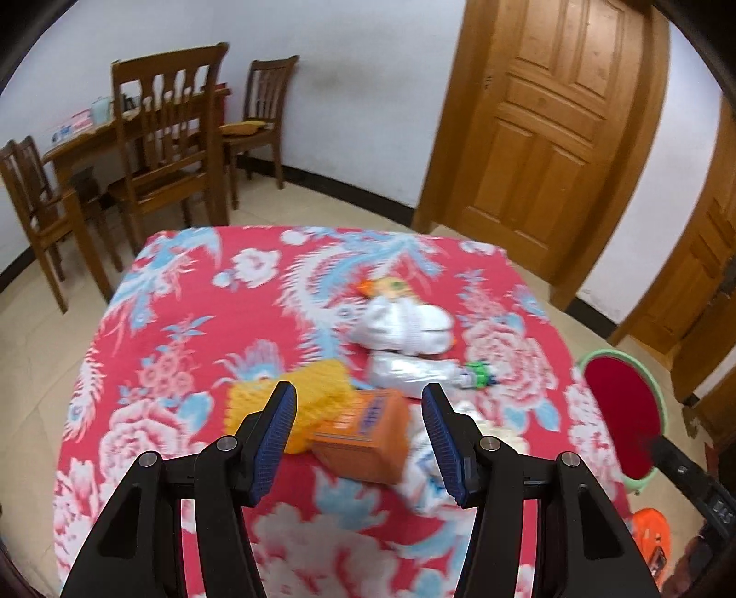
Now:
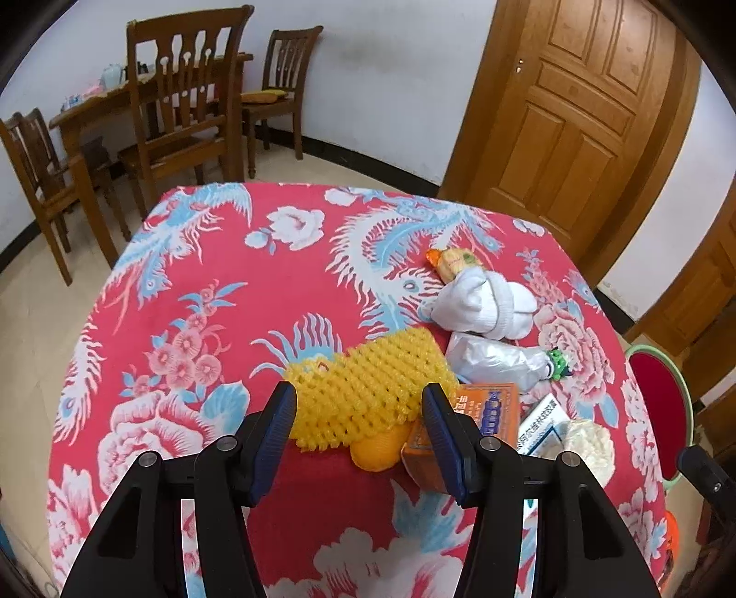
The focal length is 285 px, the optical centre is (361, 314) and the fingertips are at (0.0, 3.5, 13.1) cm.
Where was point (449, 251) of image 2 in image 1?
[382, 280]
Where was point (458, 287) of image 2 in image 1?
[365, 314]
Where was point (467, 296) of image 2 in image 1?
[372, 321]
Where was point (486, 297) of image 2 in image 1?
[395, 320]
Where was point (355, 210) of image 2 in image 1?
[306, 248]
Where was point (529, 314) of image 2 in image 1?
[441, 332]
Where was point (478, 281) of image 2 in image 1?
[379, 308]
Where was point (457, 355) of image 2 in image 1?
[369, 369]
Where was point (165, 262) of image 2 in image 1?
[151, 299]
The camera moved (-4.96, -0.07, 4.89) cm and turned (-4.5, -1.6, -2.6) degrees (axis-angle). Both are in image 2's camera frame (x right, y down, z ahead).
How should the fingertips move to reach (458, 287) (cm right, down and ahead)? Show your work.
In image 1: (365, 314)
Lens distortion: small
With the camera's turn undone = (365, 314) rotated by (4.5, 1.6, 2.6) degrees = (373, 292)
Disparity in x = 373 − 458 = -85 px
Pixels from centre = 373 − 361 = 12 px
Depth = (focal length × move right − pixels from centre × move ahead) ÷ disparity = (285 × (-4.96) − 12 × 4.89) ÷ (-85) = (-1413.6 − 58.68) ÷ (-85) = -1472.28 ÷ (-85) = 17.3 cm
Right of the camera ≈ 6.2 cm
Down from the camera ≈ -1.7 cm
From the fingertips = (right, down, depth) − fingertips = (6.2, -1.7, 17.3) − (0.0, 3.5, 13.1) = (6.2, -5.2, 4.2) cm
Between the fingers? no
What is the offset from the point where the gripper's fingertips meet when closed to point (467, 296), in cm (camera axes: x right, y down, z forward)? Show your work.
In image 1: (372, 321)
Lens distortion: small
With the camera's turn undone = (372, 321) rotated by (4.5, 1.6, 2.6) degrees = (380, 299)
Disparity in x = 380 − 467 = -87 px
Pixels from centre = 380 − 361 = 19 px
Depth = (focal length × move right − pixels from centre × move ahead) ÷ disparity = (285 × (-4.96) − 19 × 4.89) ÷ (-87) = (-1413.6 − 92.91) ÷ (-87) = -1506.51 ÷ (-87) = 17.3 cm
Right of the camera ≈ 6.7 cm
Down from the camera ≈ -1.2 cm
From the fingertips = (right, down, depth) − fingertips = (6.7, -1.2, 17.3) − (0.0, 3.5, 13.1) = (6.7, -4.7, 4.2) cm
Between the fingers? no
